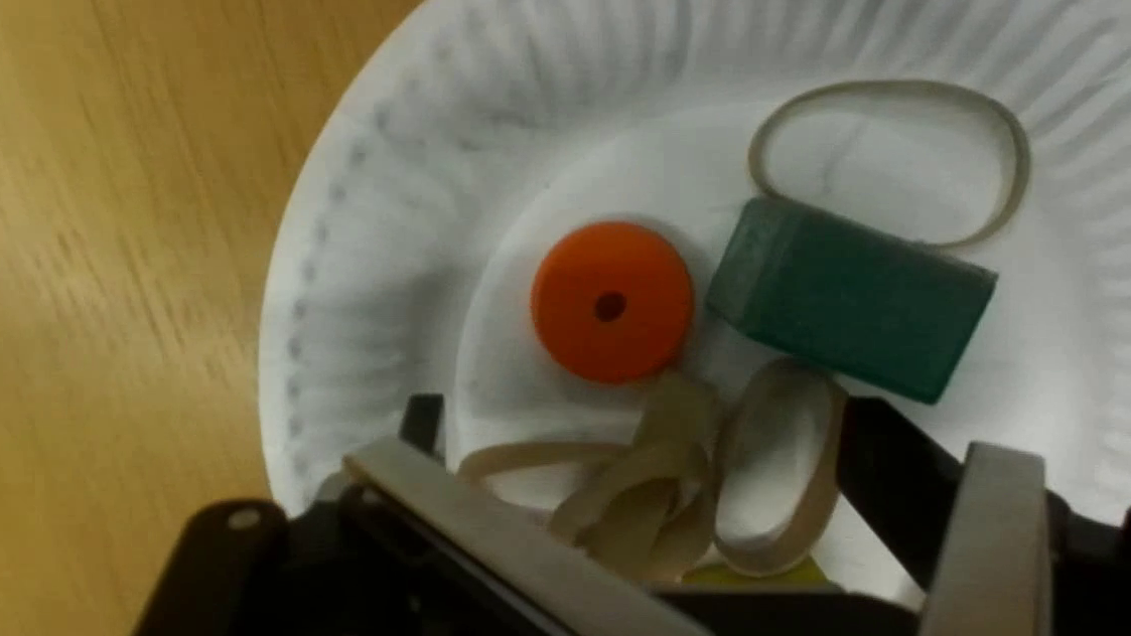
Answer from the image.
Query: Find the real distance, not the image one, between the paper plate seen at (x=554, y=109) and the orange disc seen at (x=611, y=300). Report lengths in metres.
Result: 0.047 m
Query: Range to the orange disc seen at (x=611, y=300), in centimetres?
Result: 17.9 cm
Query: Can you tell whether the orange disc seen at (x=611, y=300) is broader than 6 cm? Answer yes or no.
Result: no
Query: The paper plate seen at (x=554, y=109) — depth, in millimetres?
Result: 173 mm
